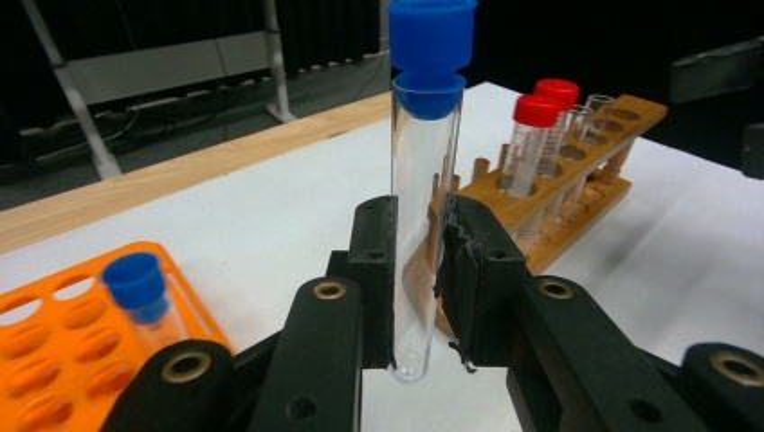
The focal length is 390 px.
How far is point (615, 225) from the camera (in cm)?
32.5
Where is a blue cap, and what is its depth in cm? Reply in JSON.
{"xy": [130, 276], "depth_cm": 11.8}
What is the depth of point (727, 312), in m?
0.26
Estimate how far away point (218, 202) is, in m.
0.33
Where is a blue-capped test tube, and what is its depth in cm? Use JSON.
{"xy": [431, 24], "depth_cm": 5.3}
